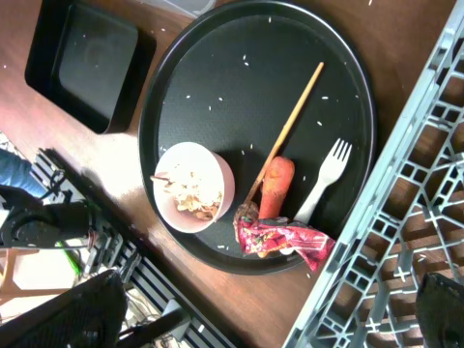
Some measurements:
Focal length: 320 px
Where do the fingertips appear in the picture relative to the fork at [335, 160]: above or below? below
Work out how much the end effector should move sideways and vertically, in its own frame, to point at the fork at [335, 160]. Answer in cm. right 7.4 cm / down 6.9 cm
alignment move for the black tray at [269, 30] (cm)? left 0.6 cm / up 7.2 cm
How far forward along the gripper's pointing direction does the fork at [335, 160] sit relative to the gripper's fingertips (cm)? 27.2 cm
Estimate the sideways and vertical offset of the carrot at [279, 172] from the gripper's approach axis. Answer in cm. right 0.8 cm / down 8.4 cm
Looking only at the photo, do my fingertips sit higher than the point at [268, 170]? no
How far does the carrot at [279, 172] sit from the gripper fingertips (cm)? 28.4 cm
